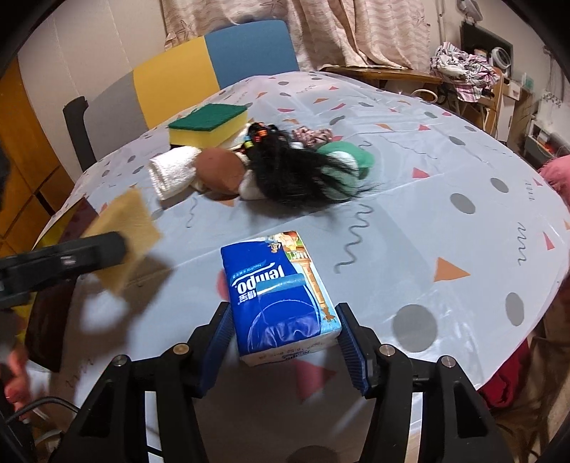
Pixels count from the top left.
Could you tell me the width of the tissue pack?
(A) 0.03 m
(B) 0.05 m
(C) 0.01 m
B
What's the distance from my viewpoint to the tissue pack?
(A) 0.05 m
(B) 0.11 m
(C) 0.02 m
B
